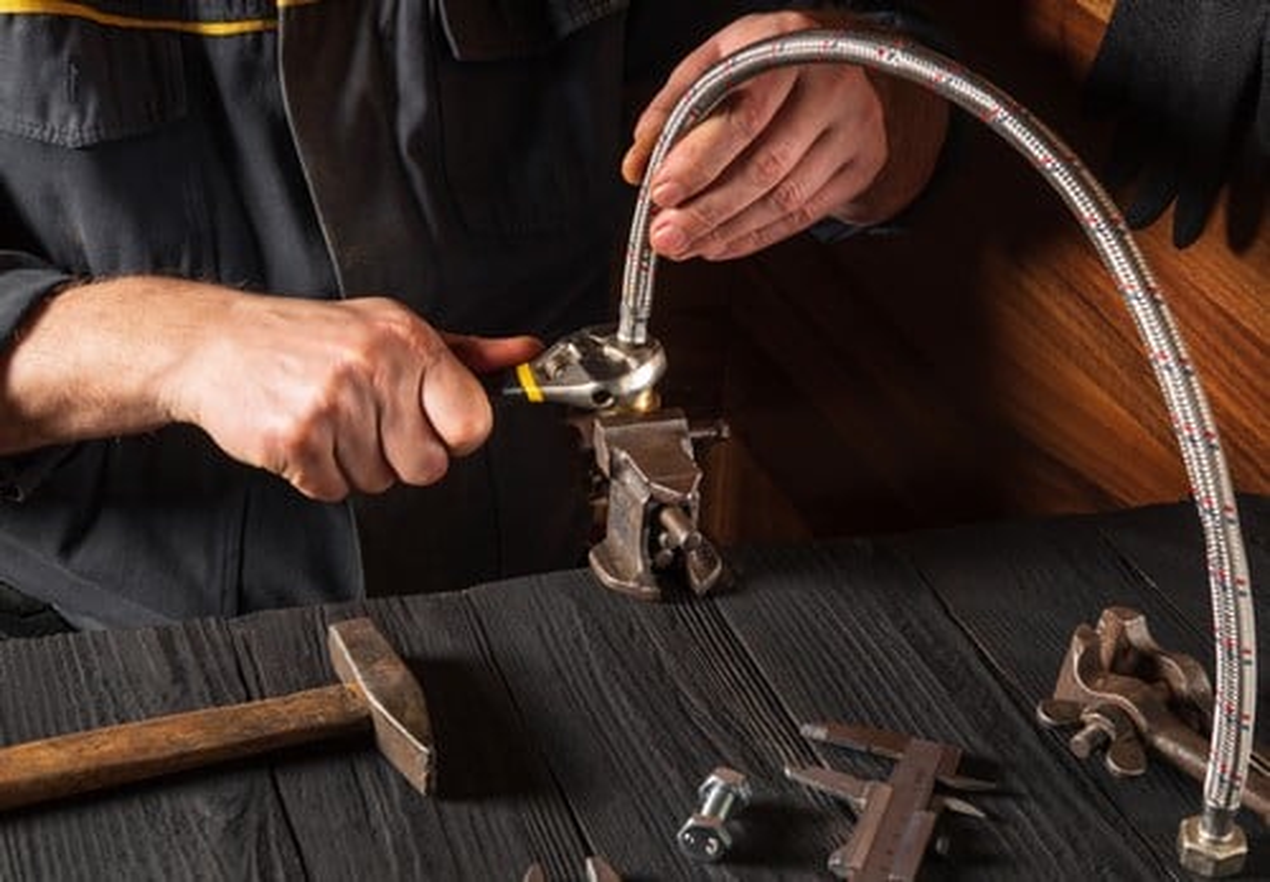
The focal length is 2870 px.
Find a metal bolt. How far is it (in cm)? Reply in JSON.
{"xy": [715, 814], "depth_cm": 117.7}
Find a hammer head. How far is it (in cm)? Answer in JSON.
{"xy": [387, 697], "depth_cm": 120.6}
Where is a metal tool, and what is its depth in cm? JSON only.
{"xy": [654, 504], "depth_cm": 130.0}
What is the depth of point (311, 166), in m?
1.512
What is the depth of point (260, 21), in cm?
150.1
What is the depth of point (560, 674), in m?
1.268
